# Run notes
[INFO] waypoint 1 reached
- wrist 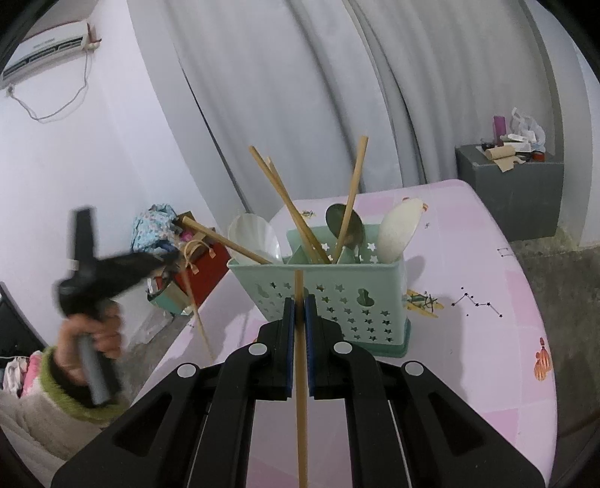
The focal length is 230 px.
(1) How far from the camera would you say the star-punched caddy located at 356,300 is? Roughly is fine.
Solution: 201 millimeters
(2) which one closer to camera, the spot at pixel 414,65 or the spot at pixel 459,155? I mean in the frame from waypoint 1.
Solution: the spot at pixel 414,65
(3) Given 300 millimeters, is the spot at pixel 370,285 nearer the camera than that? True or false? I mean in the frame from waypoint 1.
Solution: true
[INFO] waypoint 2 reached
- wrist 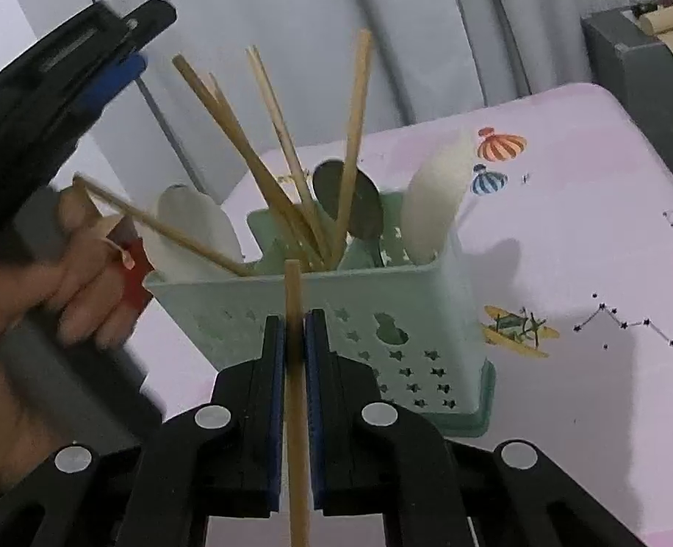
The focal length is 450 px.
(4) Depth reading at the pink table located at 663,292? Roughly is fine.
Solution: 265 millimeters
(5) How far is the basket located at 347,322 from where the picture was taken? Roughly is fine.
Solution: 223 millimeters
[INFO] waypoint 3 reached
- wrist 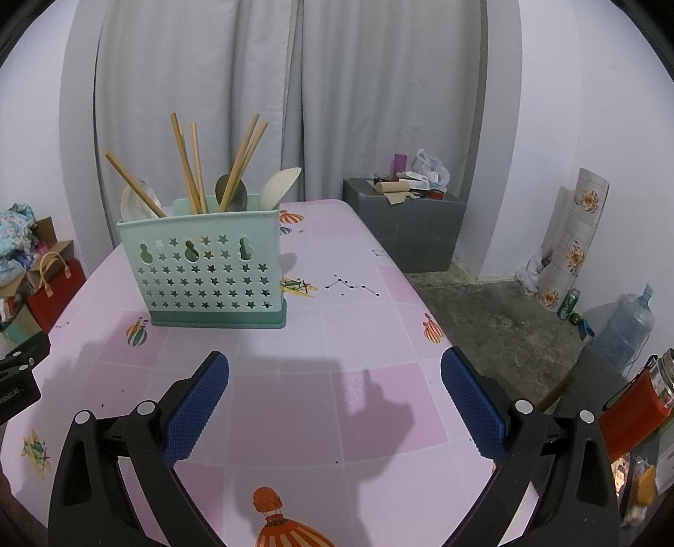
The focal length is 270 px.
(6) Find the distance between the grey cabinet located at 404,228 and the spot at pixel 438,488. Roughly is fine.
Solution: 1118 millimeters
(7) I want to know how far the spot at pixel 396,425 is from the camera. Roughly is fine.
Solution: 208 millimeters
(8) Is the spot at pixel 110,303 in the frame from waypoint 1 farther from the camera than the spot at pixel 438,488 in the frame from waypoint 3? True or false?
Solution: true
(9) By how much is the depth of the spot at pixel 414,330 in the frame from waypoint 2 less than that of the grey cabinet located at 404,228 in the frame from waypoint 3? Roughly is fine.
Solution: 965 millimeters
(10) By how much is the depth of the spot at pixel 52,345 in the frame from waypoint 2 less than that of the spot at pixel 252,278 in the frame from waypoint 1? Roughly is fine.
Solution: 106 millimeters
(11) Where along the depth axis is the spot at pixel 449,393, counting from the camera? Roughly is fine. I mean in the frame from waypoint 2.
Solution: 244 millimeters
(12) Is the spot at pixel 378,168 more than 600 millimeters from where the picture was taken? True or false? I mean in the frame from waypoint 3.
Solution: true
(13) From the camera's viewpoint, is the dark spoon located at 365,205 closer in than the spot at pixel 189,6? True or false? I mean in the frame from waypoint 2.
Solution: true
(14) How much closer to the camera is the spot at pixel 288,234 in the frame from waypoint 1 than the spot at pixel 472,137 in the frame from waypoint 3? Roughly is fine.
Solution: 986 millimeters
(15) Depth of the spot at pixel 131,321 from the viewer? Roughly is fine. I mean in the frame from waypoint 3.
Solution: 280 millimeters
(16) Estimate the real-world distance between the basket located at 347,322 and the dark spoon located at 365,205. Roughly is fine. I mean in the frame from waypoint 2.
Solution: 61 millimeters
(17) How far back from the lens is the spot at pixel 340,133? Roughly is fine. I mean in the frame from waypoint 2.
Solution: 1166 millimeters
